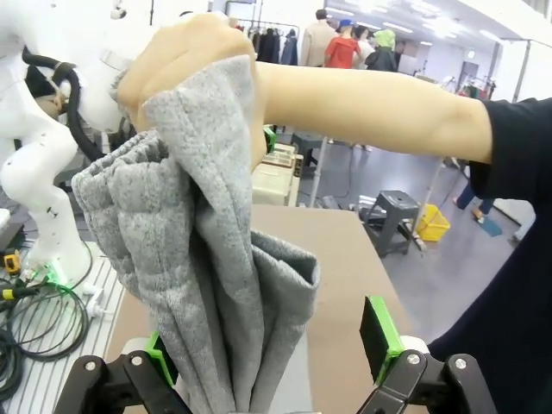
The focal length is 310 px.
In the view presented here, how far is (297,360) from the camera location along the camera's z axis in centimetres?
50.4

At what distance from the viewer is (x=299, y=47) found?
3796 millimetres

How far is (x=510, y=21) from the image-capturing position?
2791 mm

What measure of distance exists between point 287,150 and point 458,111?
1777 millimetres

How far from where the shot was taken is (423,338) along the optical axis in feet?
5.262

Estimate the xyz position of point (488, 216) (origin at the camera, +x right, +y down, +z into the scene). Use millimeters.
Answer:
(2447, 4, 3027)

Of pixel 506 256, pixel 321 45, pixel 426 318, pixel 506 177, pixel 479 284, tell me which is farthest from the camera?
pixel 321 45

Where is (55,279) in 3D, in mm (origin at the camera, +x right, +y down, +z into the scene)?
(-583, 167, 665)

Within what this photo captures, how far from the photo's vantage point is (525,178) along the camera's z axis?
0.980ft

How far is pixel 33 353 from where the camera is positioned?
0.508 metres

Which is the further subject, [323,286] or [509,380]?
[323,286]

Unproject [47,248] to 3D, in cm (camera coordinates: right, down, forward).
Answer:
(-59.2, 8.5, 64.6)

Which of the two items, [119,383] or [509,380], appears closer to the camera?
[119,383]

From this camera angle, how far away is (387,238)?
2139 millimetres

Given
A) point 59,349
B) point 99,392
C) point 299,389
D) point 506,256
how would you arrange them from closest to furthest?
point 99,392, point 299,389, point 59,349, point 506,256

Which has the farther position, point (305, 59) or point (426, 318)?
point (305, 59)

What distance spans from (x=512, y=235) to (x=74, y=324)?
376.8 centimetres

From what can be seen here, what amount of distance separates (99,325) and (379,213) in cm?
210.2

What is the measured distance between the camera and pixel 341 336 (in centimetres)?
55.7

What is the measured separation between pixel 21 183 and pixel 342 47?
373.7 cm

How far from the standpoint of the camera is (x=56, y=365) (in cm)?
51.3

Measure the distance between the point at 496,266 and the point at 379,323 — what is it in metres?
2.898

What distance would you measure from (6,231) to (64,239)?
0.354m
